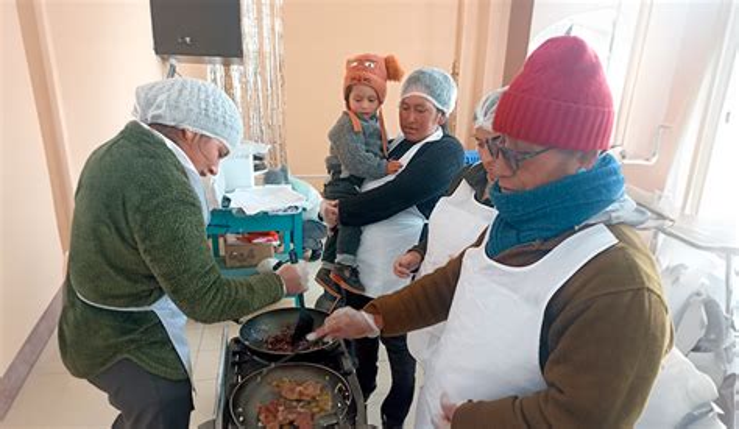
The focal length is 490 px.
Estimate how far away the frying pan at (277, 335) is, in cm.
130.6
